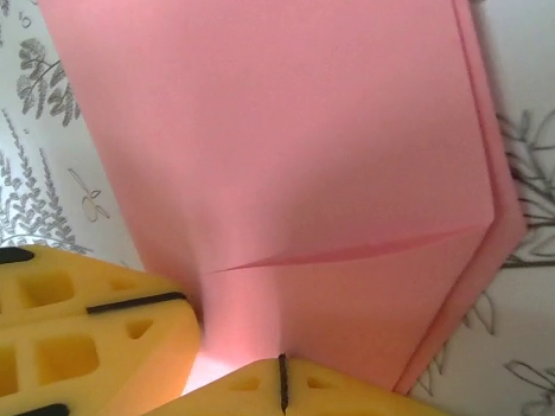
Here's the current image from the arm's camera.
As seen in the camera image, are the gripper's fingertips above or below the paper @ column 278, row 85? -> below
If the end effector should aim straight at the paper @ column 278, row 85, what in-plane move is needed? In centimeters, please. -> left by 0.1 cm, up by 5.8 cm
